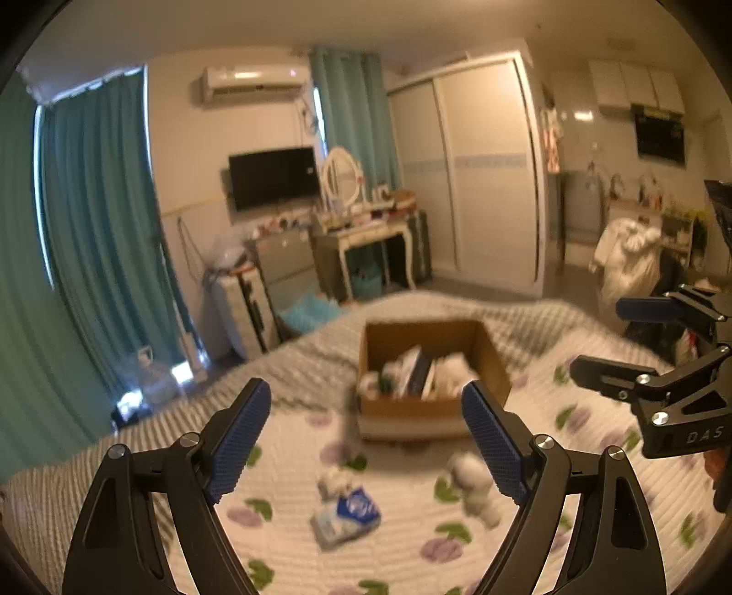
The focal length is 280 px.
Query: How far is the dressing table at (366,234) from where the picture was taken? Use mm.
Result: Estimated at 2112 mm.
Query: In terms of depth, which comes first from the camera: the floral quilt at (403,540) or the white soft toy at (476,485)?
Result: The floral quilt is closer to the camera.
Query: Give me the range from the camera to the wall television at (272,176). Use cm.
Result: Roughly 188.2 cm.
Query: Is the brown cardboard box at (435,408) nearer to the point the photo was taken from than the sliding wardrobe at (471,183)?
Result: Yes
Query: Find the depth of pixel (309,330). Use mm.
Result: That's 1562 mm.
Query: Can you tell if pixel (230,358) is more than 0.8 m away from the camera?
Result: Yes
